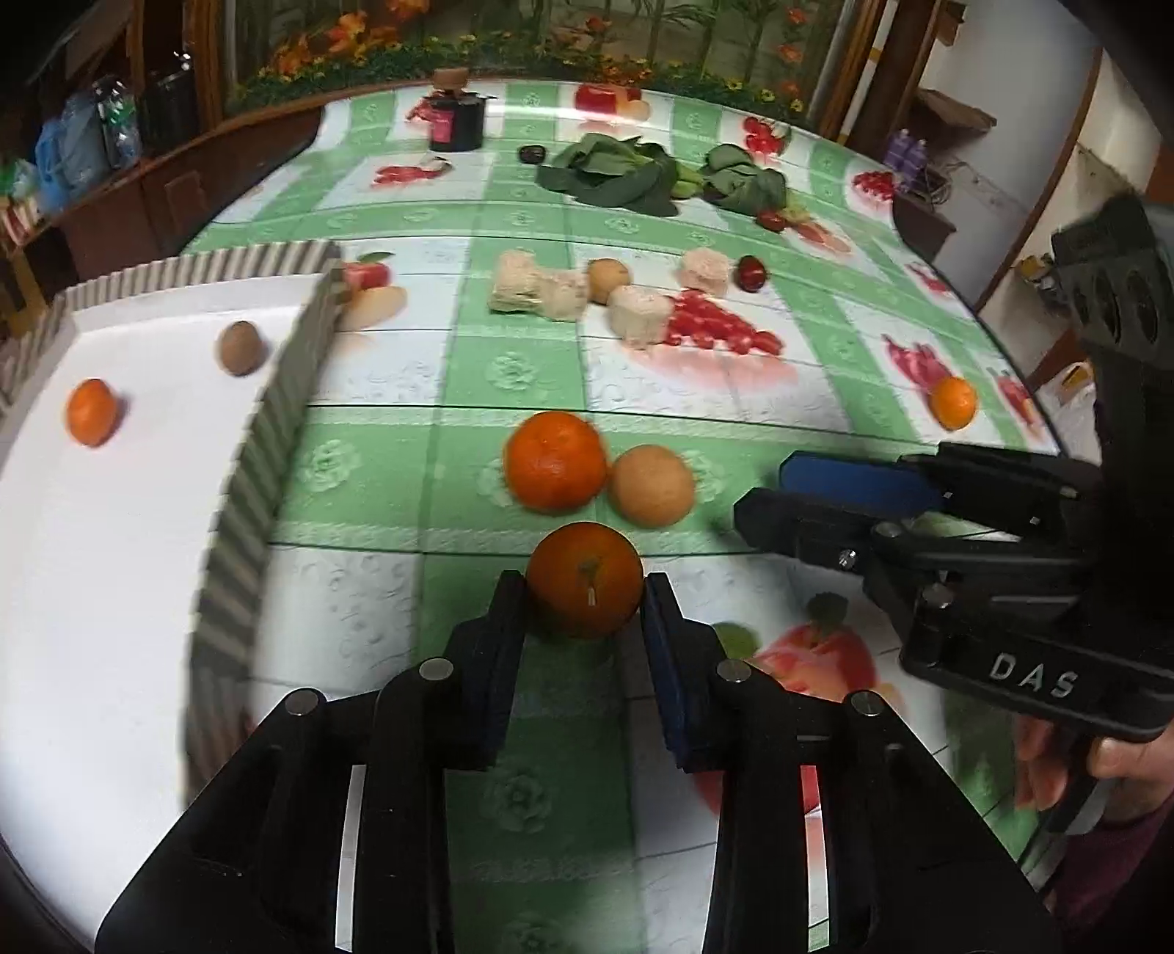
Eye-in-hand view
<question>Horizontal direction for moving the brown nut-like ball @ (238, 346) to the orange @ (556, 461)? (left/right)</question>
<answer>Right.</answer>
<question>Please say whether the orange @ (556, 461) is narrow enough for gripper fingers that open to 7 cm. Return a boolean.</question>
<answer>True</answer>
